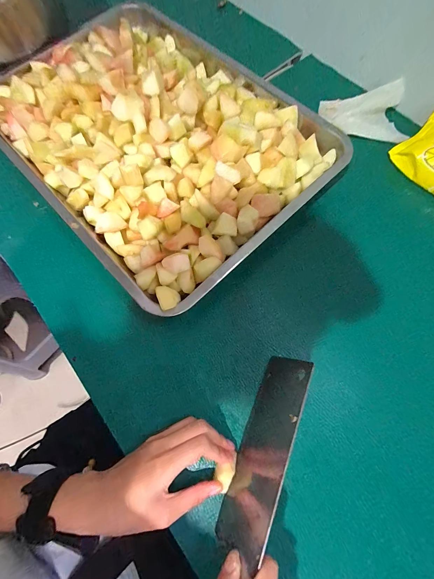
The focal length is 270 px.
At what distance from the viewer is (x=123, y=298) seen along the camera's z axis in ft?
1.10

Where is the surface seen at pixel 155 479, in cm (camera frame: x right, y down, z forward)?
(-5.4, 16.7, 23.8)

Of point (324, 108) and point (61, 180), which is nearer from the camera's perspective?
point (61, 180)

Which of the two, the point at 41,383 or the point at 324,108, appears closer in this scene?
the point at 324,108

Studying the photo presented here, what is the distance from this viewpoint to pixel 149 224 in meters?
0.32

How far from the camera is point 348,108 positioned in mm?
414

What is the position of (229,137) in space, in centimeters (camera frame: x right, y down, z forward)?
(1.5, -18.1, 32.3)

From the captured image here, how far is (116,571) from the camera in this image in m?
0.29

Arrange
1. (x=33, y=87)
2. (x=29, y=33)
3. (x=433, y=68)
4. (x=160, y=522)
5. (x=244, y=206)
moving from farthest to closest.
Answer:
(x=433, y=68)
(x=29, y=33)
(x=33, y=87)
(x=244, y=206)
(x=160, y=522)

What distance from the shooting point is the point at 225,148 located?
1.067ft

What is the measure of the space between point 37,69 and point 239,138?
0.33 metres

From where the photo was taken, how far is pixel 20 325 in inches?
43.64

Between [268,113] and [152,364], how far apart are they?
0.37 metres

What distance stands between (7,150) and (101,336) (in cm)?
29.5

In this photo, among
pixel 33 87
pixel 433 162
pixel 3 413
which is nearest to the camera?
pixel 433 162

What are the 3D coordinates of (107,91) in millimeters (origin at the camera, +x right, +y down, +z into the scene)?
(-142, -258, 353)

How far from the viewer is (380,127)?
0.40 m

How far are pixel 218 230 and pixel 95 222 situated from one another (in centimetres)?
16.1

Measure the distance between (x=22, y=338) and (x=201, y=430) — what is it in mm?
1152

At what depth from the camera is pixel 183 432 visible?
261mm

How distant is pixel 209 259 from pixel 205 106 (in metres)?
0.22

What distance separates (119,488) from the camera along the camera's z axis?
0.24 m

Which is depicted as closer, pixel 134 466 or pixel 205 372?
pixel 134 466
